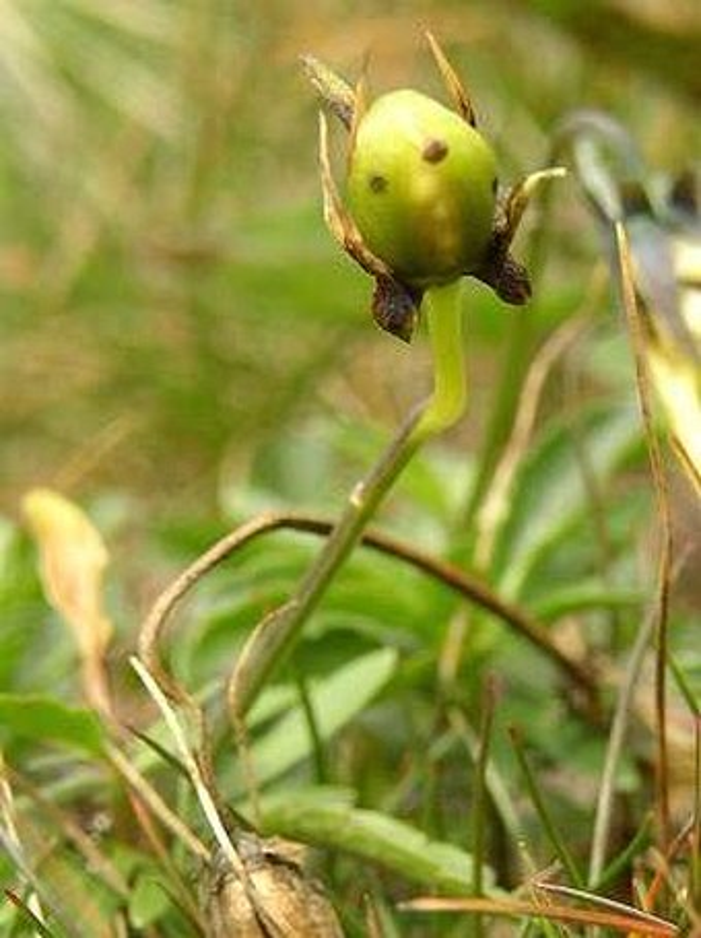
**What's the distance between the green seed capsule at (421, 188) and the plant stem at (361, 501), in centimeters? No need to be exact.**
3

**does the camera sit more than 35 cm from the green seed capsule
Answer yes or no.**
No

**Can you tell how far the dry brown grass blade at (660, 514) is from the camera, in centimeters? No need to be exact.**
17

